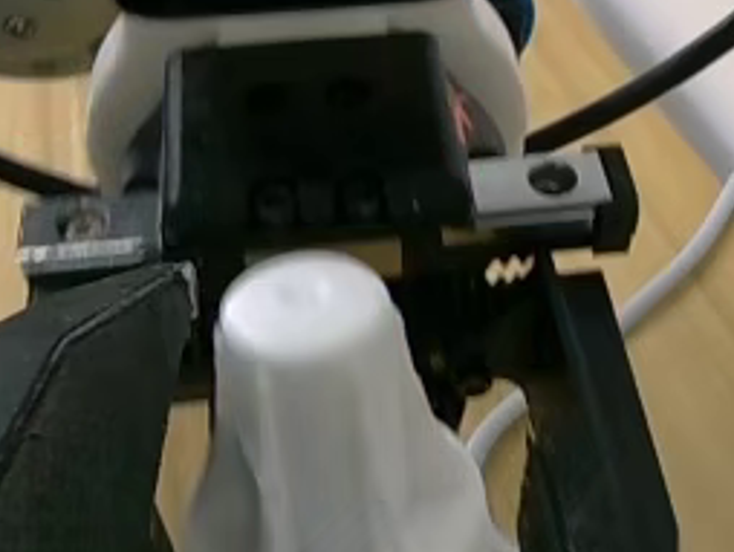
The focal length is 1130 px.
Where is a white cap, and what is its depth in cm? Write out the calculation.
Location: (342, 524)
Opposite edges: (187, 536), (484, 494)
Span in the image = sqrt((484 - 187)^2 + (536 - 494)^2) = 300 px
Real span: about 2.7 cm
Depth = focal length * real span / span in the image = 1130 * 2.7 / 300 = 10.2 cm
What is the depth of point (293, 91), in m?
0.141
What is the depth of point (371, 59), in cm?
14.4
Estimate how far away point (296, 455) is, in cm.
9.5
